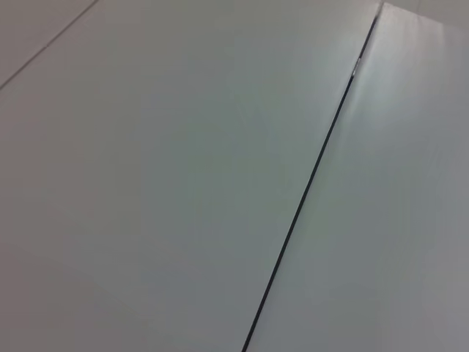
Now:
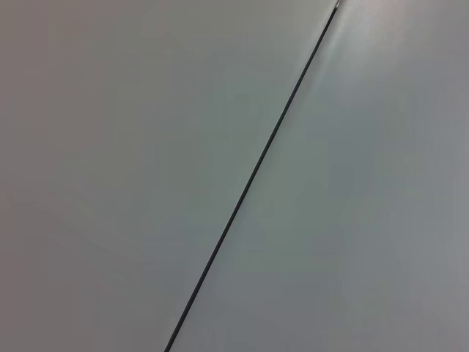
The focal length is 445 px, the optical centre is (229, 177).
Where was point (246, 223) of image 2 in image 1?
[282, 294]
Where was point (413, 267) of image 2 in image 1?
[457, 333]
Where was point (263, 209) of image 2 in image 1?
[298, 279]
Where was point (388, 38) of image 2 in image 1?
[407, 100]
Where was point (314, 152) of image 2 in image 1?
[344, 217]
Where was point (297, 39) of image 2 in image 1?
[317, 109]
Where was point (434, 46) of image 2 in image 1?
[454, 105]
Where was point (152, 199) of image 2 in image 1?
[187, 275]
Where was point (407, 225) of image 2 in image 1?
[446, 289]
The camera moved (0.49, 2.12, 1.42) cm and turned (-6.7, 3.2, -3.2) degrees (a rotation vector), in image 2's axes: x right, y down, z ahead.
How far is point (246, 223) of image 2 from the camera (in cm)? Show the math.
In image 1: (282, 294)
Lens distortion: small
Without the rotation = (282, 294) rotated by (6.7, -3.2, 3.2) degrees = (251, 241)
Parallax in y = 241 − 223 = 18 px
Pixels from centre = 241 − 177 = 64 px
Depth = (focal length × move down − pixels from centre × move ahead) ÷ parallax = (445 × 2.12 − 64 × 1.42) ÷ 18 = (943.4 − 90.88) ÷ 18 = 852.52 ÷ 18 = 47.4 cm
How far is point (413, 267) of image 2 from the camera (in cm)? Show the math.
In image 1: (457, 333)
Lens distortion: small
Without the rotation = (457, 333) rotated by (6.7, -3.2, 3.2) degrees = (412, 284)
Parallax in y = 284 − 267 = 17 px
Pixels from centre = 284 − 177 = 107 px
Depth = (focal length × move down − pixels from centre × move ahead) ÷ parallax = (445 × 2.12 − 107 × 1.42) ÷ 17 = (943.4 − 151.94) ÷ 17 = 791.46 ÷ 17 = 46.6 cm
